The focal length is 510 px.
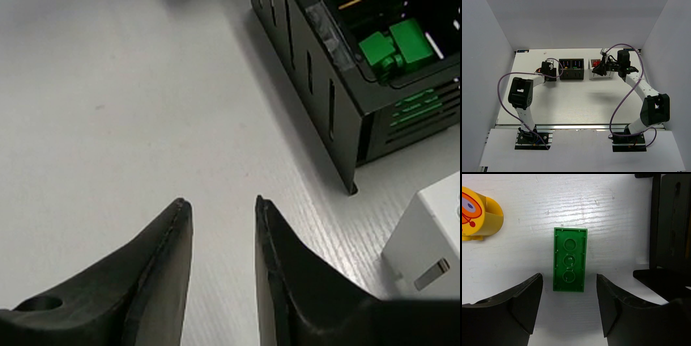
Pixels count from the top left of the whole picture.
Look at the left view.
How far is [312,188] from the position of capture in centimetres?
37.4

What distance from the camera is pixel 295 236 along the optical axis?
11.5cm

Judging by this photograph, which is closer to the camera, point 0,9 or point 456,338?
point 456,338

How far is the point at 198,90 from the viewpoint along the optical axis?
419 millimetres

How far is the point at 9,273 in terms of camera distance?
39.1 cm

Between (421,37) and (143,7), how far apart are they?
0.248 m

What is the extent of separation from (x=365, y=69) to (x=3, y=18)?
374mm

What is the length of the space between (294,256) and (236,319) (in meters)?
0.264

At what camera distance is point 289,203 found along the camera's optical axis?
1.225ft

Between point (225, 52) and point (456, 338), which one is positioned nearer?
point (456, 338)

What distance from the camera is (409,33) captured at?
13.40 inches

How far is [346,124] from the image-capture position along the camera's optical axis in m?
0.285

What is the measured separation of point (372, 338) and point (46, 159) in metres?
0.416

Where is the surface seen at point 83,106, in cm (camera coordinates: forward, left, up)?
(43.2, 12.3, 5.6)

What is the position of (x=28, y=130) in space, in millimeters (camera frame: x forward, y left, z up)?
(432, 169, 36)

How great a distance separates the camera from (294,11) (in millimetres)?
292

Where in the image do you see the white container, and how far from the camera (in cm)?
[441,225], 22.3 cm

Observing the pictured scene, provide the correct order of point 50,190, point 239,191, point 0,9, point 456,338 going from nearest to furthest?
point 456,338
point 239,191
point 50,190
point 0,9
